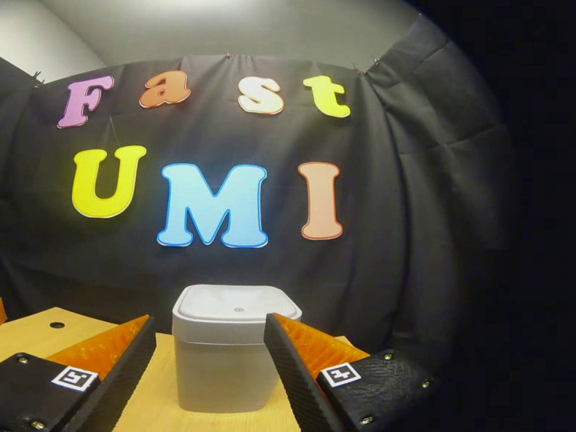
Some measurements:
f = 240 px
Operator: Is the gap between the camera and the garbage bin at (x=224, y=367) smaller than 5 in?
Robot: No.
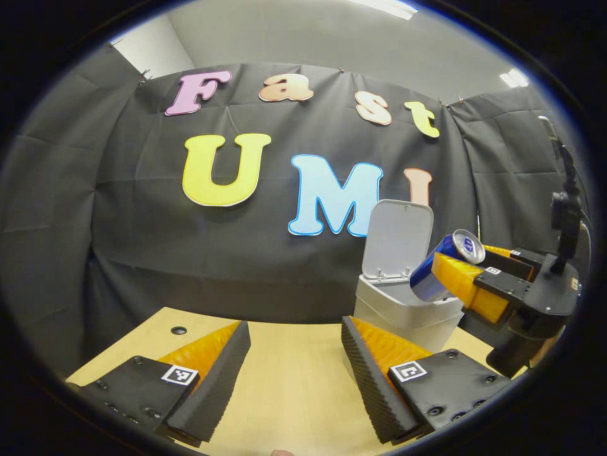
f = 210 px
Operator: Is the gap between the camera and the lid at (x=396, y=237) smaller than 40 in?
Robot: Yes.
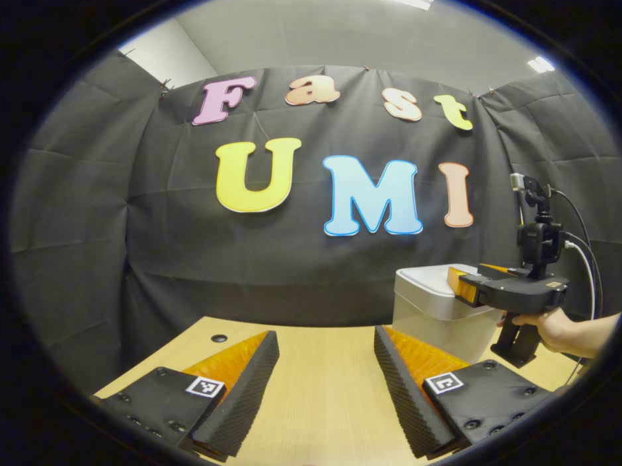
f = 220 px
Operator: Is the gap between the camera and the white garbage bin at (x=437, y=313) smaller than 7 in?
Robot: No.
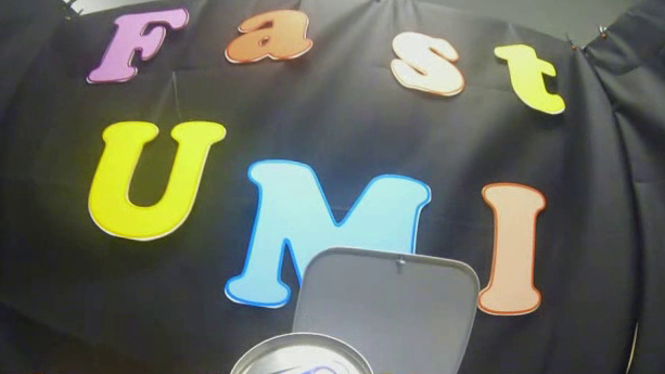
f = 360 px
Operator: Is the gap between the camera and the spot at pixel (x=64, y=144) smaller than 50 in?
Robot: Yes.
